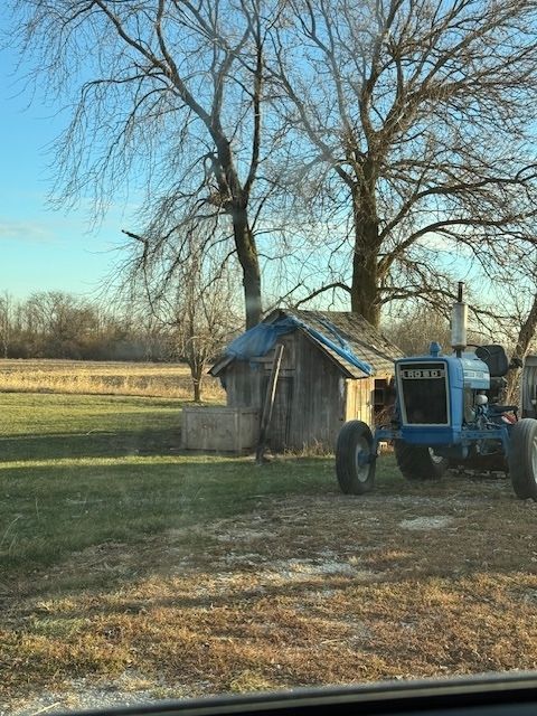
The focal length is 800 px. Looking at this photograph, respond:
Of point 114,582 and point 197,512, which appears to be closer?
point 114,582

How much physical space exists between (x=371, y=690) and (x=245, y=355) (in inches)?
630

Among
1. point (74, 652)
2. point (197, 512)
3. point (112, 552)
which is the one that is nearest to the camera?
point (74, 652)

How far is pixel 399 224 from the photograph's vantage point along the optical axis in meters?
18.7

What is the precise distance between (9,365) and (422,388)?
50218 millimetres

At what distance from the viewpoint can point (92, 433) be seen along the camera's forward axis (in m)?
20.3

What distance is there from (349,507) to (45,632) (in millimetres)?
5103

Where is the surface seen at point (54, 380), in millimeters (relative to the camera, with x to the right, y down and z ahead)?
(-10609, 1136, 39688)

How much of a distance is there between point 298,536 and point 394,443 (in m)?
4.13

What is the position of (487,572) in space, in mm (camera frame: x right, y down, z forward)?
(1665, 1631, 6102)

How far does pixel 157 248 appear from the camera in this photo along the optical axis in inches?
709

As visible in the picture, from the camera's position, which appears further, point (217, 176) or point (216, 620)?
point (217, 176)

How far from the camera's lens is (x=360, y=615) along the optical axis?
507 centimetres

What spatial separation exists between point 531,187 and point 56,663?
15836 millimetres

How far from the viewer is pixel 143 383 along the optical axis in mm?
40594

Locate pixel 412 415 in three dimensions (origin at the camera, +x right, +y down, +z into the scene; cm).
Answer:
(185, 74, 1033)

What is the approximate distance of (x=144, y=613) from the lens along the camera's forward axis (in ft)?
16.6

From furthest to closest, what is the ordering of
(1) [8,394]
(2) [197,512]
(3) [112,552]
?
(1) [8,394] → (2) [197,512] → (3) [112,552]

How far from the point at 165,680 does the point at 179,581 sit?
188 centimetres

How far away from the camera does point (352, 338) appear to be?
1889 centimetres

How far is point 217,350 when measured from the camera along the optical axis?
26.8 m

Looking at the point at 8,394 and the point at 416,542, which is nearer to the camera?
the point at 416,542

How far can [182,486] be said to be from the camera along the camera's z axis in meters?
11.4
